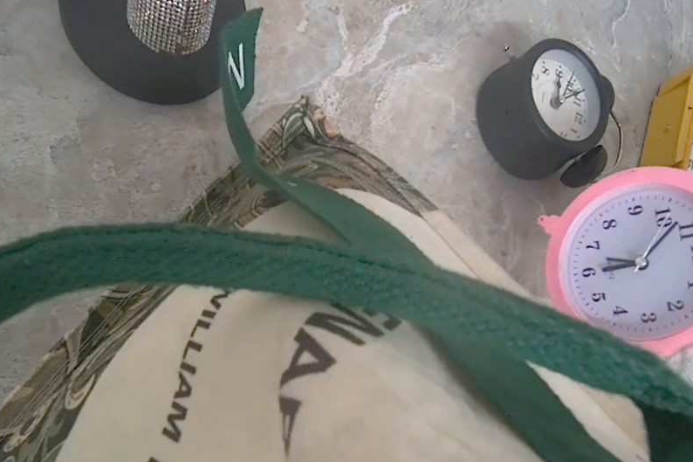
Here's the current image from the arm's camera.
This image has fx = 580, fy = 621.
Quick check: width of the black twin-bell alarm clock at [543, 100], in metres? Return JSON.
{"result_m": 0.101}
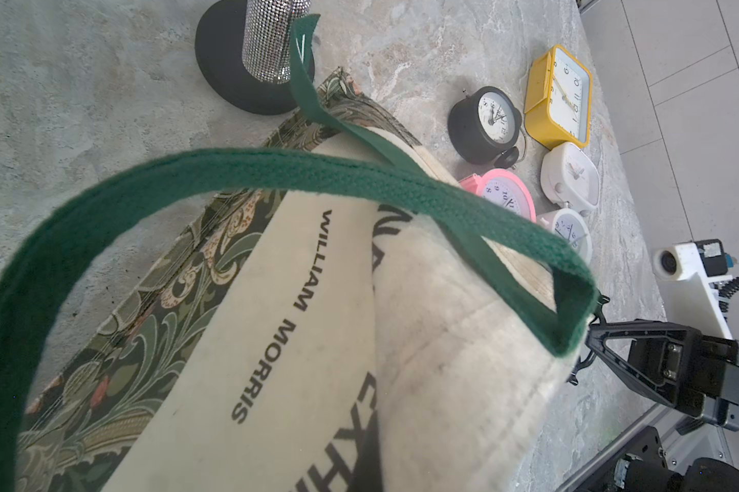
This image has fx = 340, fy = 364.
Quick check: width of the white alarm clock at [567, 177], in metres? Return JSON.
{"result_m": 0.109}
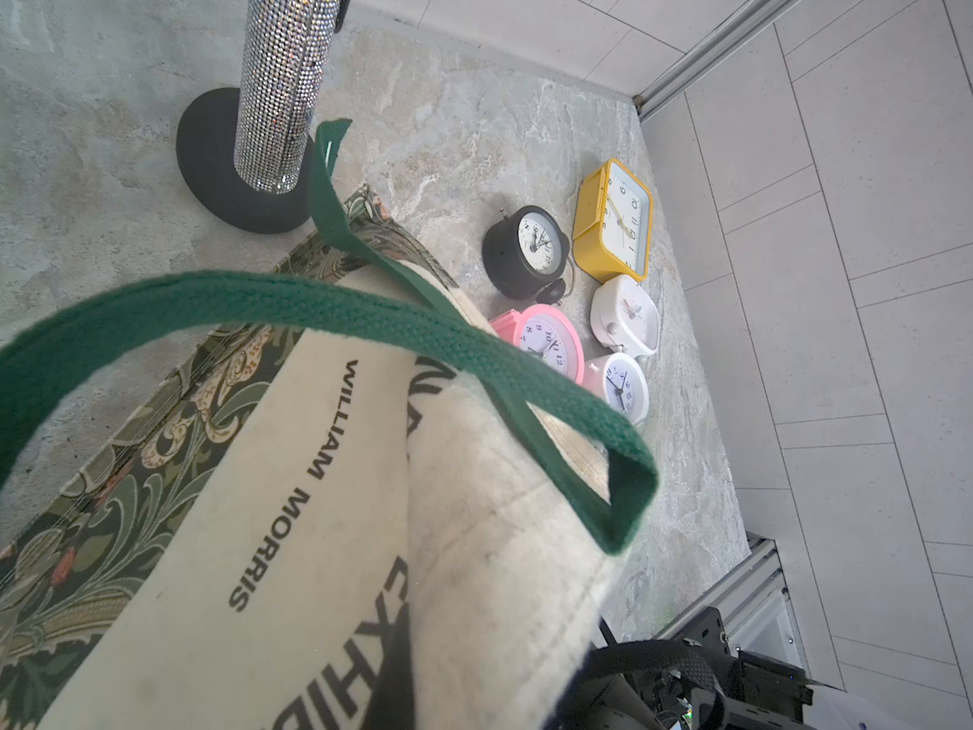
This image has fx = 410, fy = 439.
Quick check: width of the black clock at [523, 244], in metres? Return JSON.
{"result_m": 0.098}
